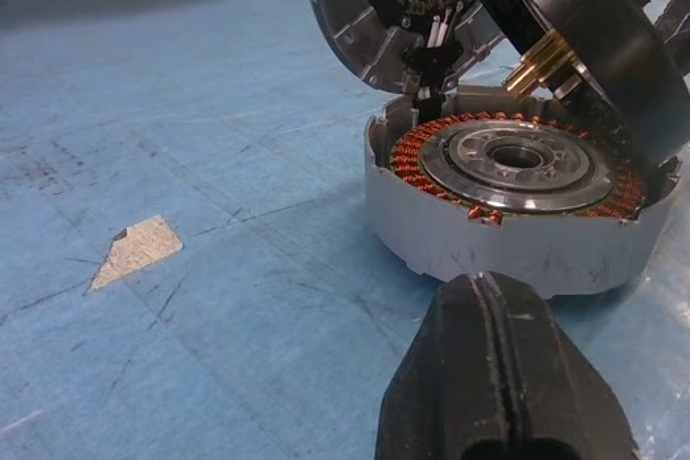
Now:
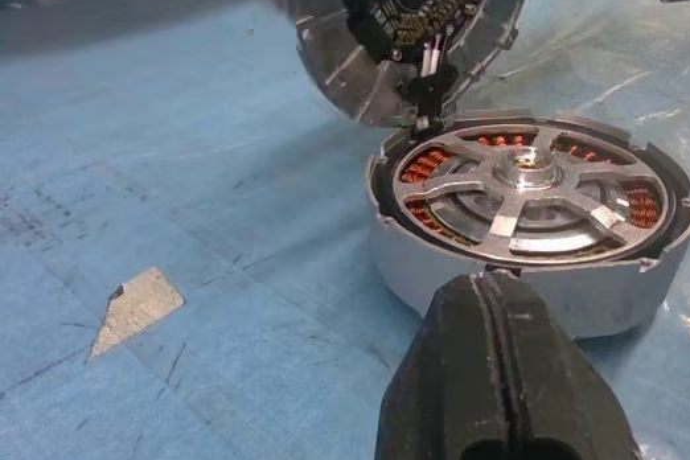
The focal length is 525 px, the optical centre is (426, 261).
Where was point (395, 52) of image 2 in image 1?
[405, 19]
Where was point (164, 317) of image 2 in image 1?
[163, 259]
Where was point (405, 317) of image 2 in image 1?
[394, 272]
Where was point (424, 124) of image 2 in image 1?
[426, 95]
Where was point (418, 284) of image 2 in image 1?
[404, 237]
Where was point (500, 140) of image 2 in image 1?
[499, 115]
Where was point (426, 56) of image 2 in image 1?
[434, 28]
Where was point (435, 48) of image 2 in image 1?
[444, 22]
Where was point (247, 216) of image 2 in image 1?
[251, 176]
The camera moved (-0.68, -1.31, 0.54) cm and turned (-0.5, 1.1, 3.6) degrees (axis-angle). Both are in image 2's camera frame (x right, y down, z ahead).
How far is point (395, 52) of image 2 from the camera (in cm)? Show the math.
Same point in image 1: (405, 19)
Lens distortion: small
Without the rotation = (405, 19) rotated by (0.5, -1.1, -3.6) degrees = (379, 15)
Parallax in y = 15 - 52 = -37 px
Pixels from centre = 15 - 261 = -246 px
Depth = (focal length * move down - pixels from centre * move ahead) / parallax = (525 * (-1.31) - (-246) * 0.54) / (-37) = (-687.75 - (-132.84)) / (-37) = -554.91 / (-37) = 15.0 cm
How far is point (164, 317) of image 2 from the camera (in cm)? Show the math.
Same point in image 1: (163, 259)
Lens distortion: small
Without the rotation = (163, 259) rotated by (0.5, -1.1, -3.6) degrees = (151, 271)
Parallax in y = 271 - 317 = -46 px
Pixels from centre = 271 - 261 = 10 px
Depth = (focal length * move down - pixels from centre * move ahead) / parallax = (525 * (-1.31) - 10 * 0.54) / (-46) = (-687.75 - 5.4) / (-46) = -693.15 / (-46) = 15.1 cm
